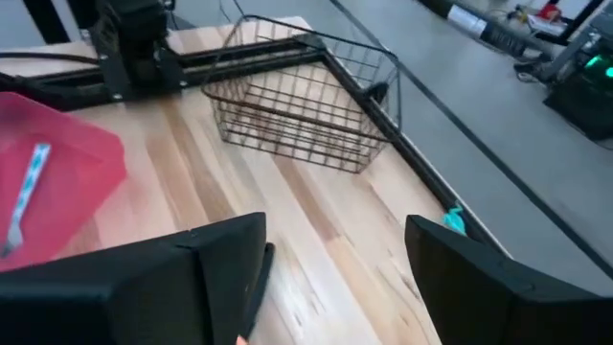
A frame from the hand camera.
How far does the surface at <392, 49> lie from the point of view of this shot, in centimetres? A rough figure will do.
246 centimetres
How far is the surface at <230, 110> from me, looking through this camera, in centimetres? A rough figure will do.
57 centimetres
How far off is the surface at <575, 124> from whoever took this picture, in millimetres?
2329 millimetres
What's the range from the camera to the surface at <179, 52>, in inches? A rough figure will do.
24 inches
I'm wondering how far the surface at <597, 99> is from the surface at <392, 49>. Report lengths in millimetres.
1472 millimetres
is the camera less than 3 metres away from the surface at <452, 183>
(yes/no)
yes
